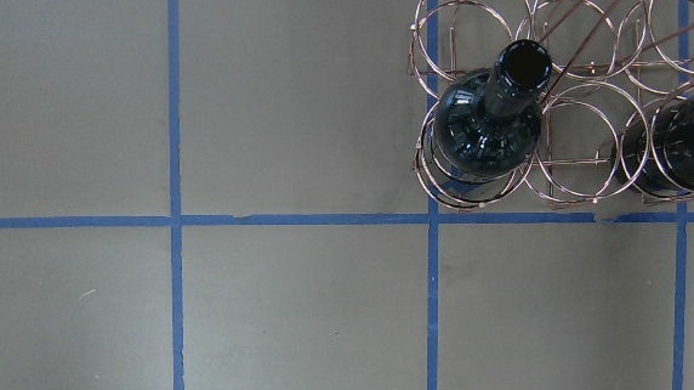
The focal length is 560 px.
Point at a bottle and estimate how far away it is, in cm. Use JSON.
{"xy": [489, 114], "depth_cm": 33.9}
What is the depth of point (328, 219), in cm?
53.4
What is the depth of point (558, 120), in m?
0.531
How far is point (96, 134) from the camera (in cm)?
52.7
